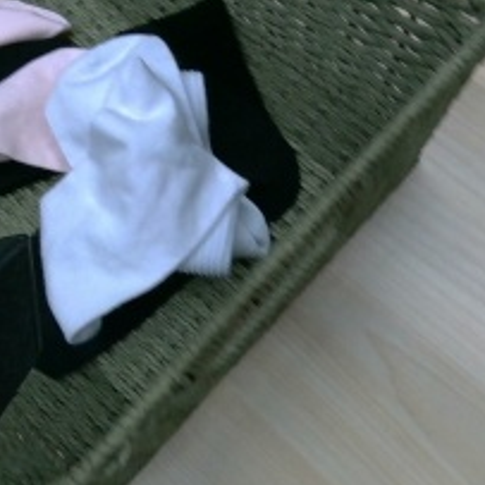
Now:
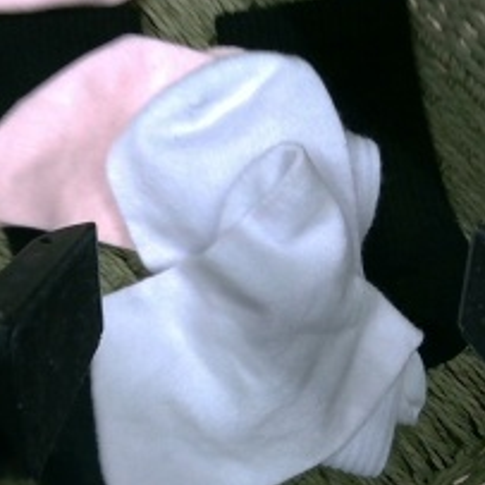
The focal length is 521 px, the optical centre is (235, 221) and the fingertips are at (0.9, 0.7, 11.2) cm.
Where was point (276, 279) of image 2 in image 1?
[137, 137]
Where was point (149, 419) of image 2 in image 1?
[75, 254]
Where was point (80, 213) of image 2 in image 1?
[32, 151]
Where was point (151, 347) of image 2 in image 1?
[76, 210]
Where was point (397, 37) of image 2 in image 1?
[224, 30]
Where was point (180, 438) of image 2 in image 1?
[95, 263]
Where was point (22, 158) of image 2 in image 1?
out of view
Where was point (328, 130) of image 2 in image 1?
[166, 62]
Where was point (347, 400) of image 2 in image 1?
[197, 213]
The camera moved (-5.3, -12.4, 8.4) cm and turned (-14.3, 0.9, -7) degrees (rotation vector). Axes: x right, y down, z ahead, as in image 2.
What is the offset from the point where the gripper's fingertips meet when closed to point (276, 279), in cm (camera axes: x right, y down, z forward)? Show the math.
Match in image 1: (137, 137)
Lens distortion: small
With the camera's turn undone = (137, 137) rotated by (14.3, -0.9, 7) degrees = (141, -19)
Parallax in y = -19 - 279 = -298 px
Pixels from centre = -19 - 221 = -240 px
Depth = (focal length * move down - pixels from centre * move ahead) / parallax = (521 * (-12.4) - (-240) * 8.4) / (-298) = (-6460.4 - (-2016)) / (-298) = -4444.4 / (-298) = 14.9 cm
Right of the camera = (x - centre x) * depth / focal length = (276 - 235) * 14.9 / 521 = 1.2 cm
Down from the camera = (y - centre y) * depth / focal length = (279 - 221) * 14.9 / 521 = 1.7 cm
From the fingertips = (right, down, depth) - fingertips = (1.2, 1.7, 14.9) - (0.9, 0.7, 11.2) = (0.3, 1.0, 3.7) cm
Would the fingertips close on that exact spot? no
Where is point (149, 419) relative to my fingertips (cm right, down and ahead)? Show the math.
Match in image 1: (75, 254)
Lens distortion: small
With the camera's turn undone = (75, 254) rotated by (14.3, -0.9, 7) degrees = (68, 102)
Parallax in y = 102 - 419 = -317 px
Pixels from centre = 102 - 221 = -119 px
Depth = (focal length * move down - pixels from centre * move ahead) / parallax = (521 * (-12.4) - (-119) * 8.4) / (-317) = (-6460.4 - (-999.6)) / (-317) = -5460.8 / (-317) = 17.2 cm
Right of the camera = (x - centre x) * depth / focal length = (149 - 235) * 17.2 / 521 = -2.8 cm
Down from the camera = (y - centre y) * depth / focal length = (419 - 221) * 17.2 / 521 = 6.5 cm
From the fingertips = (right, down, depth) - fingertips = (-2.8, 6.5, 17.2) - (0.9, 0.7, 11.2) = (-3.7, 5.8, 6.0) cm
Would the fingertips close on that exact spot? no
